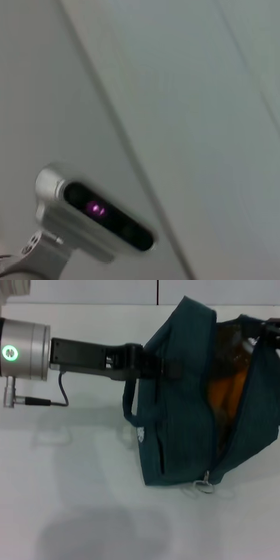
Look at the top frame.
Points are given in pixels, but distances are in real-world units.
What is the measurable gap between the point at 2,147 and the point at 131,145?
27.7 centimetres

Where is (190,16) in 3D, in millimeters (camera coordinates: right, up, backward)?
(67, 163, -748)

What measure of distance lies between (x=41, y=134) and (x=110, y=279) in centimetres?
36.9

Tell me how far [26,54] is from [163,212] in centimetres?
46.2

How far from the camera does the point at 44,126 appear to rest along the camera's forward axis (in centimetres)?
129.2

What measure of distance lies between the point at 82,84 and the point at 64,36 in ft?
0.372

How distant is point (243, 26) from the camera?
63.9cm

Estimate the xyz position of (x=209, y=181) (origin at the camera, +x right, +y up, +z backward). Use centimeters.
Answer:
(11.8, -7.1, -96.5)

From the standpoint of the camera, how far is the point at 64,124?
129.5 cm

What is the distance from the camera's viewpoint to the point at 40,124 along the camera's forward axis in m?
1.292

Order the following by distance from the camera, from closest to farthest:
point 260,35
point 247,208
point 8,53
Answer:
point 260,35, point 247,208, point 8,53

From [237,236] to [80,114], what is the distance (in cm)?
49.5

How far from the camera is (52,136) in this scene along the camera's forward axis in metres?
1.295

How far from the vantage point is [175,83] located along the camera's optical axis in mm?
904

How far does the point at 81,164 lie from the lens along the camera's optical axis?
1.303 m

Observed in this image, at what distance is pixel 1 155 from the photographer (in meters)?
1.289

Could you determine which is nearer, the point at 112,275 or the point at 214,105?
the point at 214,105

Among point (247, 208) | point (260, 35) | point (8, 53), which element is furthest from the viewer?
point (8, 53)

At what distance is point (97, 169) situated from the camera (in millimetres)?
1306

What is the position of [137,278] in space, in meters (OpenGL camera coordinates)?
(-0.003, -0.322, -1.345)

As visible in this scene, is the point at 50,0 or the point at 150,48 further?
the point at 50,0

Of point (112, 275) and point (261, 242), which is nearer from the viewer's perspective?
point (261, 242)

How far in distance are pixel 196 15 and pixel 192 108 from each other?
19.5 centimetres
